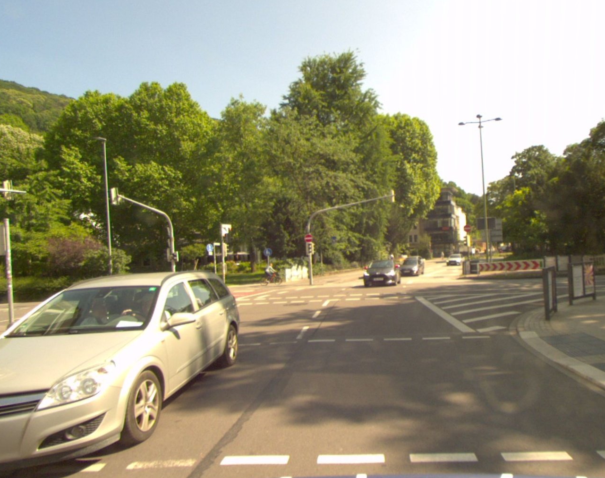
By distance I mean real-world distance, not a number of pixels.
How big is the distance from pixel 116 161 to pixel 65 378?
72.1m

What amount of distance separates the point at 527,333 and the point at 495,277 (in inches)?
716

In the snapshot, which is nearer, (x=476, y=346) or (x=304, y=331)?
(x=476, y=346)

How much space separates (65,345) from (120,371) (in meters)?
0.91

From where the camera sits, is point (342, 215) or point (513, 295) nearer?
point (513, 295)

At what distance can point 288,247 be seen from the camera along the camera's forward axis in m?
36.6

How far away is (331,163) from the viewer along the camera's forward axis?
2279 inches

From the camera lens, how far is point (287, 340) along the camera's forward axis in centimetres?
903

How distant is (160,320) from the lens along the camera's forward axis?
192 inches

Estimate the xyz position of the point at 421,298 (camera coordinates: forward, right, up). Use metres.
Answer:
(15.55, 4.53, -2.25)

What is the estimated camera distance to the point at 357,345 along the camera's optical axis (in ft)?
26.5

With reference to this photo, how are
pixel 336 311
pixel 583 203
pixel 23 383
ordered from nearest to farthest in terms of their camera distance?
pixel 23 383, pixel 336 311, pixel 583 203

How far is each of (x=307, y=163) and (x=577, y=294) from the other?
35.0 metres

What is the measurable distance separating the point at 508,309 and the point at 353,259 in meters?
39.1

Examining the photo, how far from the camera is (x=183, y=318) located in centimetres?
626

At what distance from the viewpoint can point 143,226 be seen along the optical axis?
83160 mm

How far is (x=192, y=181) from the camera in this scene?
7763cm

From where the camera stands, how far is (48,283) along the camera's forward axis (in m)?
31.2

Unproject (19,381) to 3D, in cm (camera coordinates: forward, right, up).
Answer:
(373, -220, -115)

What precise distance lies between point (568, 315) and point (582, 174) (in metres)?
28.2

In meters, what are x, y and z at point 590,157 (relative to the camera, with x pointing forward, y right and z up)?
(31.94, 23.22, 6.52)

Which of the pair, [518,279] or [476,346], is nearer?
[476,346]

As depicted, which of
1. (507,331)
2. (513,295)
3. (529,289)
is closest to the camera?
(507,331)
